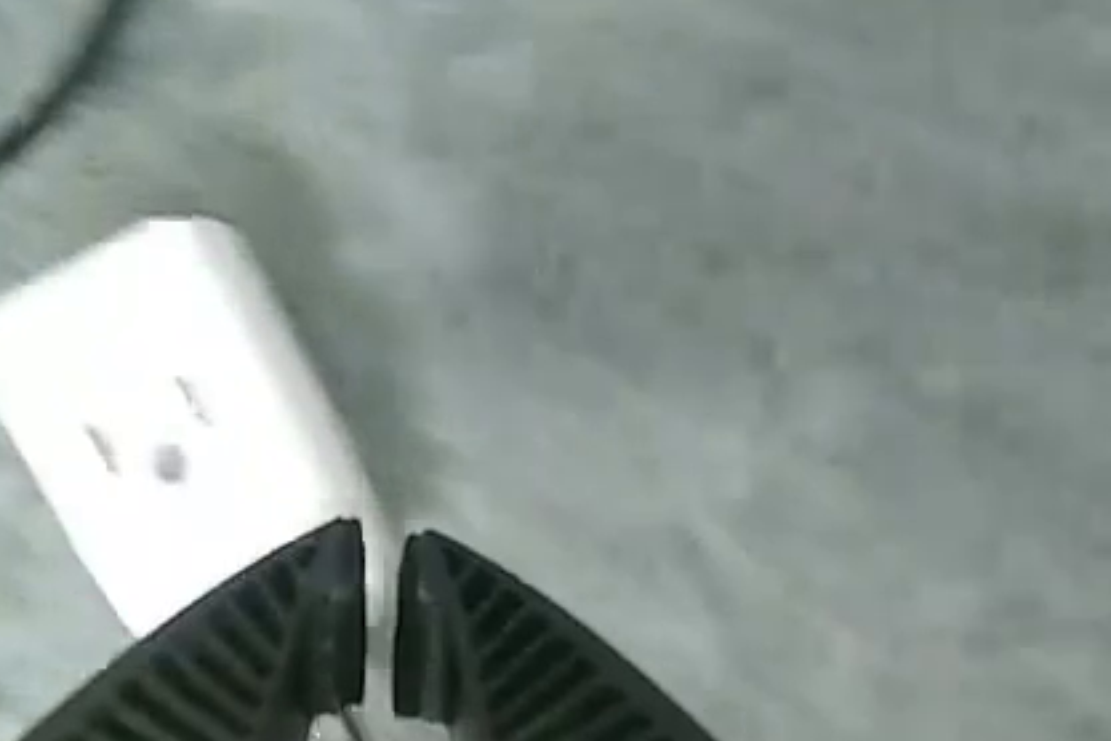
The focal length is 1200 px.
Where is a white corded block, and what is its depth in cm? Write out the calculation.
Location: (155, 390)
Endpoints: (65, 526), (321, 390)
Apparent span = √((321 - 65)² + (526 - 390)²) = 290 px
Actual span ≈ 3.3 cm
Depth = focal length × actual span / apparent span = 1200 × 3.3 / 290 = 13.7 cm
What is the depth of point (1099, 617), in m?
0.152
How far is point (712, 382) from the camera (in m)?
0.152
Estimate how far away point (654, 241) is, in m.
0.151
